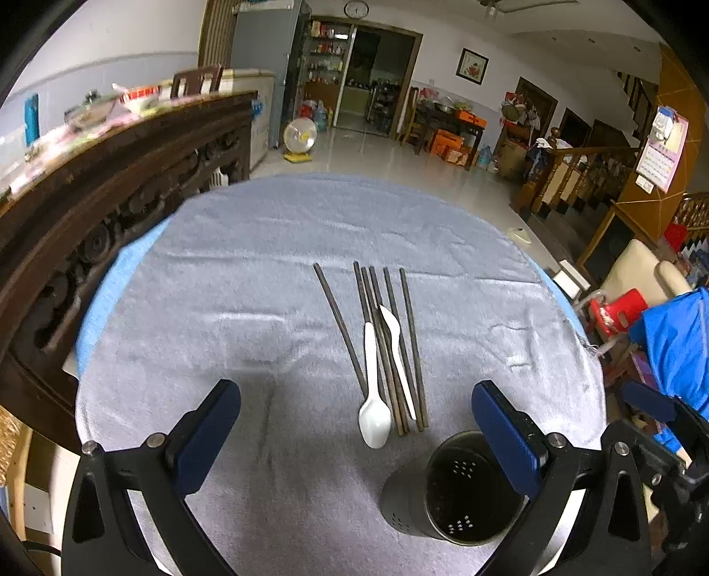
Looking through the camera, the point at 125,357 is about 9.0 in away.
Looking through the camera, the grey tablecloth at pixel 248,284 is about 13.6 in away.
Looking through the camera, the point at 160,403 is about 8.3 in away.
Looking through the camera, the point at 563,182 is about 89.2 in away.
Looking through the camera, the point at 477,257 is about 20.3 in away.
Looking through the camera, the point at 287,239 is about 16.9 in away.
